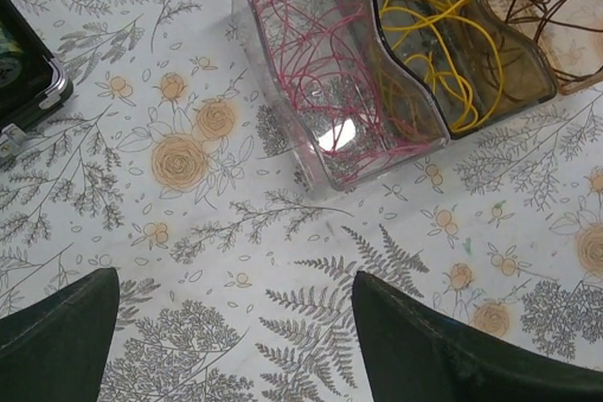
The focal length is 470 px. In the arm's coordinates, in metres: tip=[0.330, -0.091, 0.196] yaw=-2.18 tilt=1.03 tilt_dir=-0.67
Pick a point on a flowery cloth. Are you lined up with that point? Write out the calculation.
Flowery cloth: at (160, 179)
Going straight down, the gripper lands at: (212, 289)
Error right in the picture ~ -0.037 m
Error up in the picture ~ 0.076 m
Picture right, in the arm's axes = (cos(yaw), sin(yaw)) = (cos(-2.18), sin(-2.18)) = (-0.572, -0.820)
Picture up, in the arm's axes = (-sin(yaw), cos(yaw)) = (0.820, -0.572)
Move = error right * picture right + error up * picture up = -0.037 * (-0.572, -0.820) + 0.076 * (0.820, -0.572) = (0.083, -0.013) m
Target = tip + move = (0.330, -0.091) + (0.083, -0.013) = (0.413, -0.104) m
Length of the move = sqrt(0.083**2 + (-0.013)**2) = 0.084 m
Lined up (within 0.02 m)? 0.084 >= 0.02, so no
